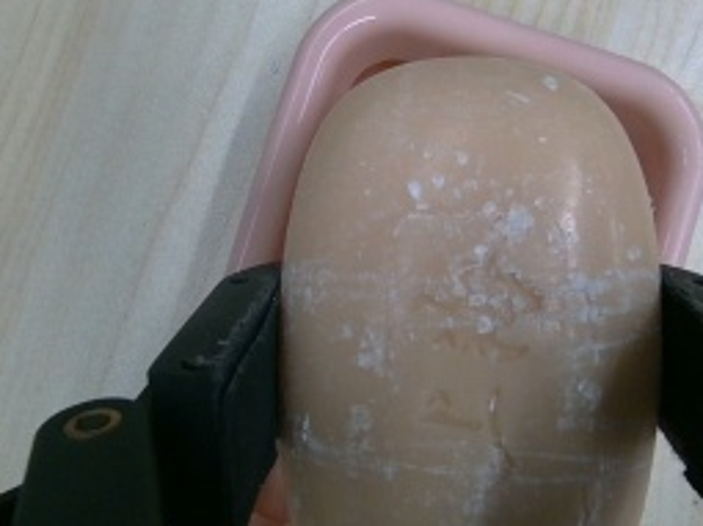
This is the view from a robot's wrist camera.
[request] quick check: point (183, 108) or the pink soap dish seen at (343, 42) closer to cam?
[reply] the pink soap dish seen at (343, 42)
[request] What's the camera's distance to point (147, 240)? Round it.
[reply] approx. 15 cm
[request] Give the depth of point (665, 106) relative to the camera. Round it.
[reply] approx. 11 cm
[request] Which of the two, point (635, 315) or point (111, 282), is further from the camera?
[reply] point (111, 282)
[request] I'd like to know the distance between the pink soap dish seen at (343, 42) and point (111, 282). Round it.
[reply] approx. 8 cm
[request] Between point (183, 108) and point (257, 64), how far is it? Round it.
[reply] approx. 2 cm
